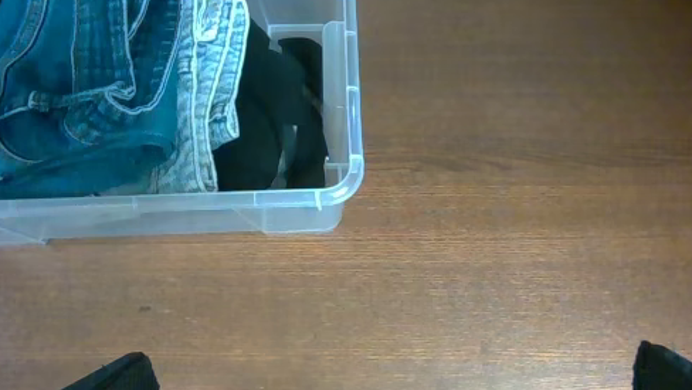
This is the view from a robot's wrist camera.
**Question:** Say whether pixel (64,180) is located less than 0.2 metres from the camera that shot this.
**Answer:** no

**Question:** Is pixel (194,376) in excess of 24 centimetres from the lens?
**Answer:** yes

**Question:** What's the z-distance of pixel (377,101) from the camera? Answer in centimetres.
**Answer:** about 49.8 centimetres

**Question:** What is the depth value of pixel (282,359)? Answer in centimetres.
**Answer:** about 40.3 centimetres

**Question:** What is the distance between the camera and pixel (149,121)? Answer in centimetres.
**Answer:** about 31.8 centimetres

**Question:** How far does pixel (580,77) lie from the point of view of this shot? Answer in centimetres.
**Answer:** about 50.7 centimetres

